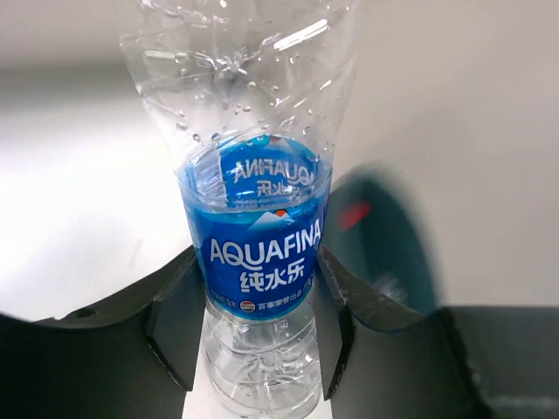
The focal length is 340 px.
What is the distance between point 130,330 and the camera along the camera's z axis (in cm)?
6.7

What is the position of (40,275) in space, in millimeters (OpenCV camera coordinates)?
(-241, 65, 352)

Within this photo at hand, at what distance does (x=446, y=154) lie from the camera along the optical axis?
0.60m

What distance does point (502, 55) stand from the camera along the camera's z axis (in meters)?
0.51

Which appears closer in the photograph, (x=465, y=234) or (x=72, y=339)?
(x=72, y=339)

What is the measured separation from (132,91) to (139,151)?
9.7 centimetres

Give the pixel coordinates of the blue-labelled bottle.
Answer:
(258, 253)

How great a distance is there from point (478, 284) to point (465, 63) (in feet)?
1.23

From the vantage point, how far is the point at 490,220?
22.74 inches

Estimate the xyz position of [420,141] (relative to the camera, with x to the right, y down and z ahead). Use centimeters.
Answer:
(26.5, -12.8, 61.3)

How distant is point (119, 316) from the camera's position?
7.1cm

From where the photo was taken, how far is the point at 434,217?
630mm

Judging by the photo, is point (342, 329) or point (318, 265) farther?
point (318, 265)

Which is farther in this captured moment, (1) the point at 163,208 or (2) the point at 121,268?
(1) the point at 163,208

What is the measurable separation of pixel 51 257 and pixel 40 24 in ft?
0.81

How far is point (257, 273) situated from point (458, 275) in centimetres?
61.9

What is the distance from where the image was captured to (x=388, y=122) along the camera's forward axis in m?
0.63

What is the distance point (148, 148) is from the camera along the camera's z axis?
498 millimetres
